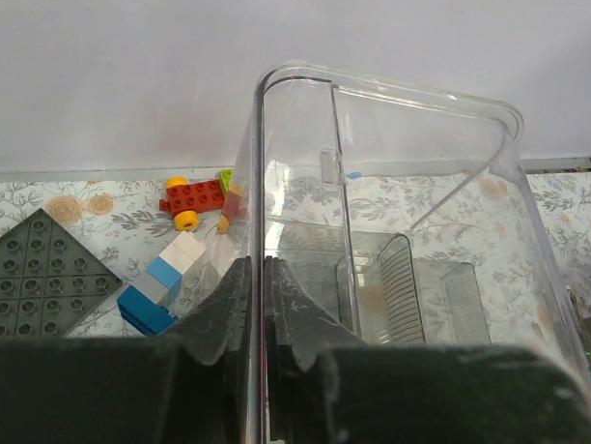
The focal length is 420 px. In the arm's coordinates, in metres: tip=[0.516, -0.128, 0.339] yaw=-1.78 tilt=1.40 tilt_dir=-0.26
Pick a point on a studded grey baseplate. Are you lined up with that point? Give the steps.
Studded grey baseplate: pixel (27, 281)
Where the gripper would land if lowered vertically: (192, 388)
Error right in the image ≈ -0.178 m
Error up in the image ≈ 0.097 m
Image right, in the arm's axes = (cos(yaw), sin(yaw)) = (cos(-1.78), sin(-1.78)) = (-0.208, -0.978)
Image up, in the arm's axes = (-sin(yaw), cos(yaw)) = (0.978, -0.208)
Move = error right × image right + error up × image up = -0.178 × (-0.208, -0.978) + 0.097 × (0.978, -0.208) = (0.132, 0.154) m
Target = tip + move = (0.516, -0.128) + (0.132, 0.154) = (0.648, 0.026) m
Length of the move = √(0.132² + 0.154²) = 0.203 m
Lined up (within 0.02 m)? 0.203 ≥ 0.02, so no
